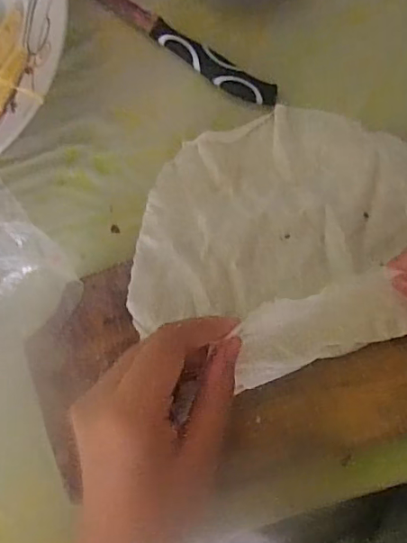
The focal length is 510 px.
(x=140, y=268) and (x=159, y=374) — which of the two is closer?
(x=159, y=374)

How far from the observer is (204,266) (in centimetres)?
28.2

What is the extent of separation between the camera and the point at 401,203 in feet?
0.900

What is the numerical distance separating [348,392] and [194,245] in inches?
4.54

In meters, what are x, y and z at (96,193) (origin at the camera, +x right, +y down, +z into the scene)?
(-0.064, -0.047, 0.317)

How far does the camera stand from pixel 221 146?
308 millimetres

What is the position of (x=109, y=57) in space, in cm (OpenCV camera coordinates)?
(-5.8, -13.3, 32.8)

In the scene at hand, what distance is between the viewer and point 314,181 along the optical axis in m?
0.288

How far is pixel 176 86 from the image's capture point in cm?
31.8

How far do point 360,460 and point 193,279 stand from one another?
134 millimetres

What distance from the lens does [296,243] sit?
0.280 m

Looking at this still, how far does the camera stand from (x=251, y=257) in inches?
11.05

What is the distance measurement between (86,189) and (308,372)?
171 millimetres

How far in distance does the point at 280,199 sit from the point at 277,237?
22 mm

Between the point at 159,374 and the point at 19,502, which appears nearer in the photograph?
the point at 159,374

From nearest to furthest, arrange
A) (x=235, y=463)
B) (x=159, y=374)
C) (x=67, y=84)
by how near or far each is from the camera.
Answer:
1. (x=159, y=374)
2. (x=235, y=463)
3. (x=67, y=84)

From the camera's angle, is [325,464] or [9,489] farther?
[9,489]

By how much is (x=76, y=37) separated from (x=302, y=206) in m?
0.181

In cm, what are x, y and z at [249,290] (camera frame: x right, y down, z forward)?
(2.6, 1.1, 28.0)

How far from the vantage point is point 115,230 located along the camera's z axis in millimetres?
312

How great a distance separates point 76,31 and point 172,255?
161 millimetres

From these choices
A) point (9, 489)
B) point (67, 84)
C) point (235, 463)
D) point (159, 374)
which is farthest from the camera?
point (67, 84)

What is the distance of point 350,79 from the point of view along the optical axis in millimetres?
307
